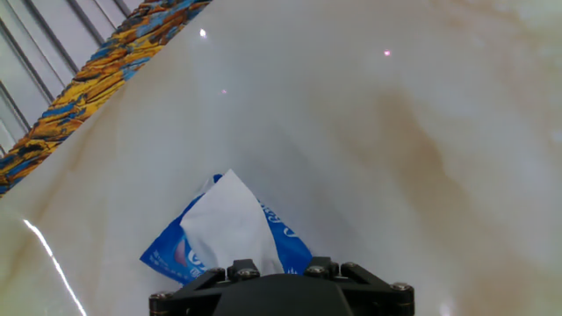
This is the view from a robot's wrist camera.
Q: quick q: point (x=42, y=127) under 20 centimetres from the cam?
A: No.
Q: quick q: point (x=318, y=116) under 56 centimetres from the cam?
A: Yes.
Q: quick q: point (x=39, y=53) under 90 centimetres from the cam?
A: Yes.
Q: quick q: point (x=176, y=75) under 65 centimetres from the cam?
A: Yes.
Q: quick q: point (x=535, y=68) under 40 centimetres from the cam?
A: Yes.
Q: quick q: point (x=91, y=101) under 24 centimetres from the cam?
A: No.
